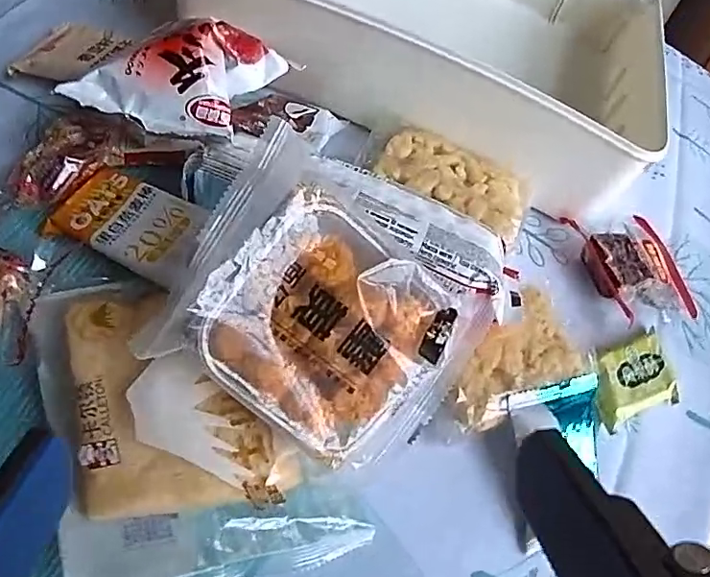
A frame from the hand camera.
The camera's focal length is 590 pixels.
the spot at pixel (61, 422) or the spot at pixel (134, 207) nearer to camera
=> The spot at pixel (61, 422)
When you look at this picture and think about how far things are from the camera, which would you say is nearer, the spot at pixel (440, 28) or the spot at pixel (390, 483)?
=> The spot at pixel (390, 483)
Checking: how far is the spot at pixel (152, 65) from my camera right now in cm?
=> 25.0 cm
